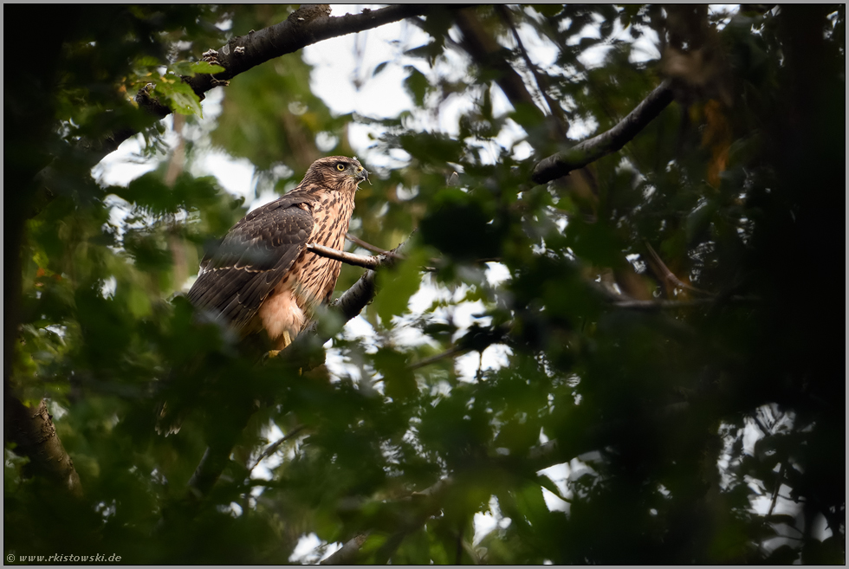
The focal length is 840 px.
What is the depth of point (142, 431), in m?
0.69
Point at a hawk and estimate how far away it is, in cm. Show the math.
Pixel: (281, 256)
Endpoints: (228, 324), (358, 161)
Apparent size = sqrt((358 - 228)^2 + (324 - 161)^2) = 208 px
Physical size: about 41.0 cm
Depth = focal length * physical size / apparent size = 840 * 41.0 / 208 = 165.6 cm
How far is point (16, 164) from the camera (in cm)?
67.3
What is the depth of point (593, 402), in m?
0.65
